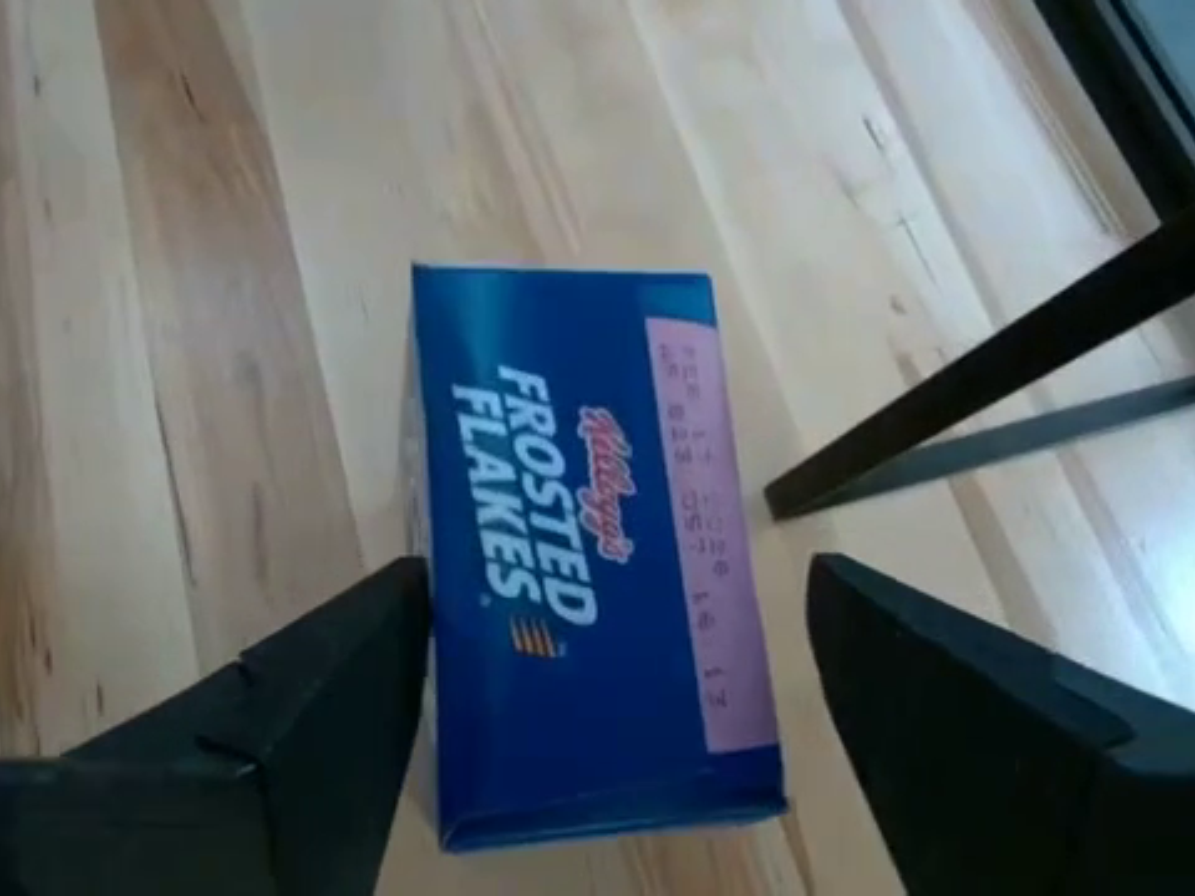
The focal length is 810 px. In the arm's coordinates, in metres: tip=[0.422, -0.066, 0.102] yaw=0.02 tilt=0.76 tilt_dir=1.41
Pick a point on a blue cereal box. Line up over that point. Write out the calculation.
Blue cereal box: at (606, 705)
Where the gripper would land: (631, 586)
Error right in the image ~ -0.007 m
Error up in the image ~ -0.017 m
Image right, in the arm's axes = (cos(yaw), sin(yaw)) = (cos(0.02), sin(0.02)) = (1.000, 0.020)
Image up, in the arm's axes = (-sin(yaw), cos(yaw)) = (-0.020, 1.000)
Move = error right * image right + error up * image up = -0.007 * (1.000, 0.020) + (-0.017) * (-0.020, 1.000) = (-0.007, -0.017) m
Goal = tip + move = (0.422, -0.066) + (-0.007, -0.017) = (0.415, -0.083) m
Distance to move = sqrt((-0.007)**2 + (-0.017)**2) = 0.018 m
Lined up before moving (within 0.02 m)? 0.018 < 0.02, so yes
